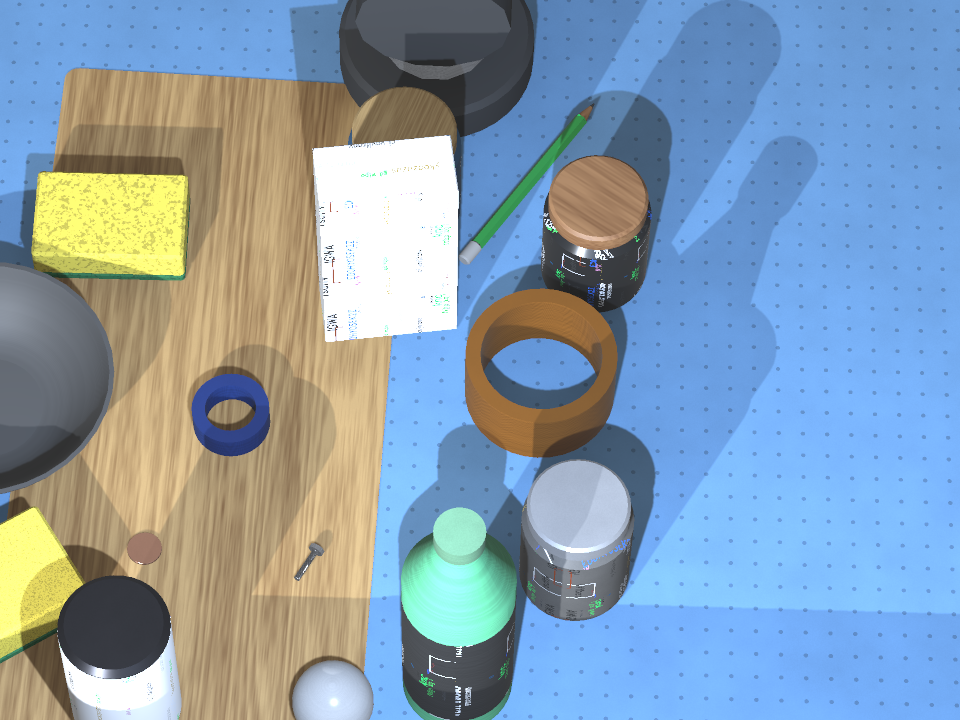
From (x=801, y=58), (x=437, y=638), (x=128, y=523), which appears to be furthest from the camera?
(x=801, y=58)

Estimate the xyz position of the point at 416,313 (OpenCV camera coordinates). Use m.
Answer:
(-0.040, -0.029, 2.530)

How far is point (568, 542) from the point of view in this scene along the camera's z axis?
2375mm

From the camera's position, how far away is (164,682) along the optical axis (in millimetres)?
2351

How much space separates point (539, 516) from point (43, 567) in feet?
1.006

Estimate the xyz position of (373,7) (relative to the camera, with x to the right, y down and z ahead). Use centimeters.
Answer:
(-6.7, -22.0, 250.1)

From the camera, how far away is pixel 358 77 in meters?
2.604

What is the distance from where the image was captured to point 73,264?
100.48 inches

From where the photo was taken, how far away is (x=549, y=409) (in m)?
2.475

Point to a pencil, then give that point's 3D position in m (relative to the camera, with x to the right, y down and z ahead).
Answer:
(524, 187), at (0.029, -0.112, 2.596)

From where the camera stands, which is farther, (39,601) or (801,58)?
(801,58)

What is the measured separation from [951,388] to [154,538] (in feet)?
1.682

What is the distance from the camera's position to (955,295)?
2.571m

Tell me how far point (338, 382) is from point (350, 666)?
217 millimetres

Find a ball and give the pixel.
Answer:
(333, 693)

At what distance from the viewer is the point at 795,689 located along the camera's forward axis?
2.440 metres

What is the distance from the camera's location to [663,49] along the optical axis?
2657 millimetres

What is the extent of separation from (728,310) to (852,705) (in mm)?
282

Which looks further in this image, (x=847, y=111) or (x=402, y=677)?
(x=847, y=111)
